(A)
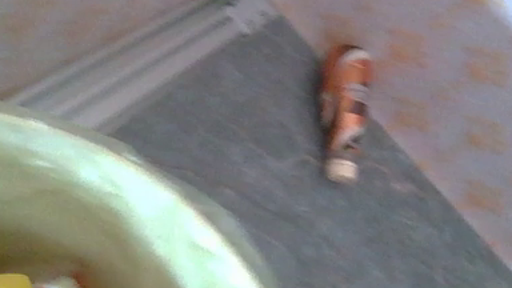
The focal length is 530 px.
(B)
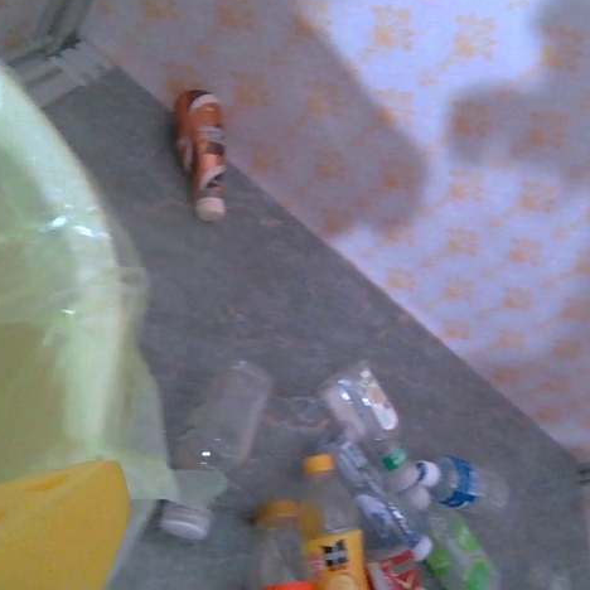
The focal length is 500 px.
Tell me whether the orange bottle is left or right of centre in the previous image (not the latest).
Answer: Right.
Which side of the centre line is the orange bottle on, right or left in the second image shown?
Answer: Left.
